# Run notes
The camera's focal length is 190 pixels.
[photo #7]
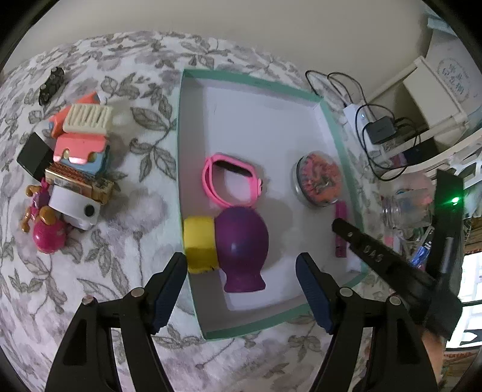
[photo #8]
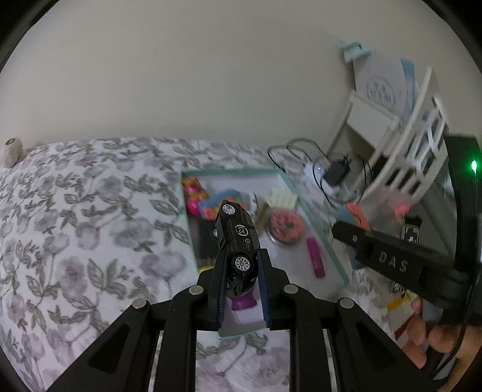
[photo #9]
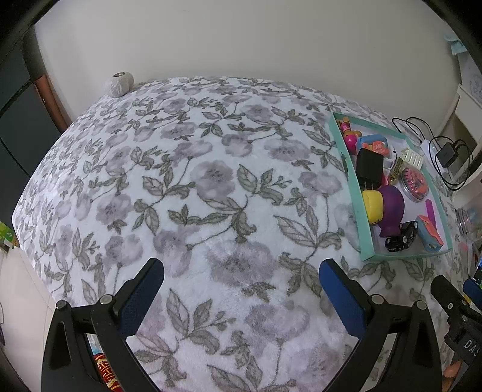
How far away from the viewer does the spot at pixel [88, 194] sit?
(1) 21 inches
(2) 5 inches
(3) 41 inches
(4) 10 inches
4
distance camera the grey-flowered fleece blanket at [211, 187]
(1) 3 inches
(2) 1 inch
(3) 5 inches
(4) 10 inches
4
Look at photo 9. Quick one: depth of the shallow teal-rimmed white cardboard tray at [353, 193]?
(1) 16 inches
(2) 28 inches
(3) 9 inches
3
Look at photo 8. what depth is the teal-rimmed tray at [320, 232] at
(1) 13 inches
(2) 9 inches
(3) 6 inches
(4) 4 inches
1
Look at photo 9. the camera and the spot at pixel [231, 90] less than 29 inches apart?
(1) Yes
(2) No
1
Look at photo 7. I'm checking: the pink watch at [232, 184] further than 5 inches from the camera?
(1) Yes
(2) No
1
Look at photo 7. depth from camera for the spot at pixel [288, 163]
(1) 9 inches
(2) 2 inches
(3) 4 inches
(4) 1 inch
1
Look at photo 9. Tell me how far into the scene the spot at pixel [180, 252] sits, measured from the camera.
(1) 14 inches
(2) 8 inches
2
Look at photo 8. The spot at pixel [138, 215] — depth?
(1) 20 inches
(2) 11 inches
2
